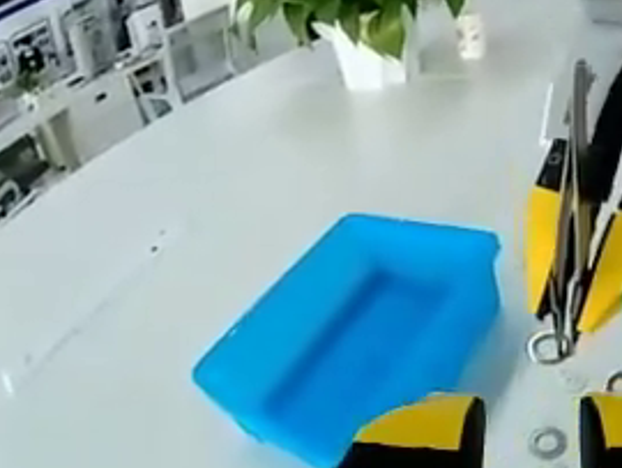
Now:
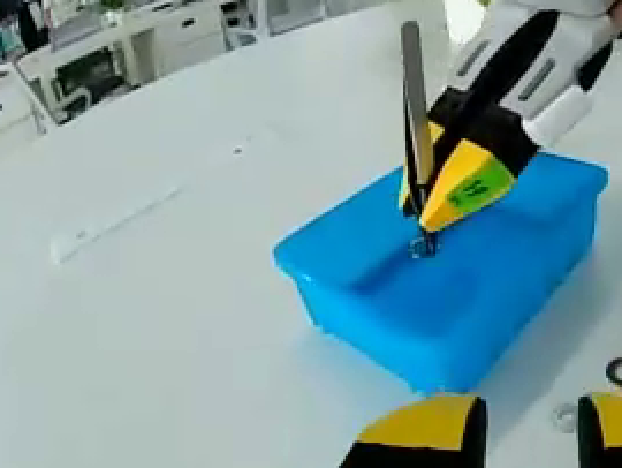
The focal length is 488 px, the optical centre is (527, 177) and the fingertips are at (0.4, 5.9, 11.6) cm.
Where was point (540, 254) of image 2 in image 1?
[446, 330]
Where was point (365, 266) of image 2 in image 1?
[283, 367]
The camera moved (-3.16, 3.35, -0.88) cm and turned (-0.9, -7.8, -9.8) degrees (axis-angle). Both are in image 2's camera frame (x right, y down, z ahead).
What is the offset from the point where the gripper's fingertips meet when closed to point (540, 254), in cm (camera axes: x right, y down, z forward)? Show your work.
Match in image 1: (446, 330)
Lens distortion: too large to triangulate
Depth ≈ 24.3 cm
Right of the camera = (x − centre x) × depth / focal length = (540 − 527) × 24.3 / 488 = 0.6 cm
Down from the camera = (y − centre y) × depth / focal length = (254 − 177) × 24.3 / 488 = 3.8 cm
From the fingertips = (right, down, depth) − fingertips = (0.6, 3.8, 24.3) − (0.4, 5.9, 11.6) = (0.2, -2.1, 12.7) cm
Would the fingertips close on that exact spot? no
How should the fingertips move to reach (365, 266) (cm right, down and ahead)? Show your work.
Match in image 1: (283, 367)
Lens distortion: too large to triangulate
Depth ≈ 28.5 cm
Right of the camera ≈ -10.0 cm
Down from the camera ≈ 5.5 cm
From the fingertips = (right, down, depth) − fingertips = (-10.0, 5.5, 28.5) − (0.4, 5.9, 11.6) = (-10.4, -0.4, 16.9) cm
Would the fingertips close on that exact spot? no
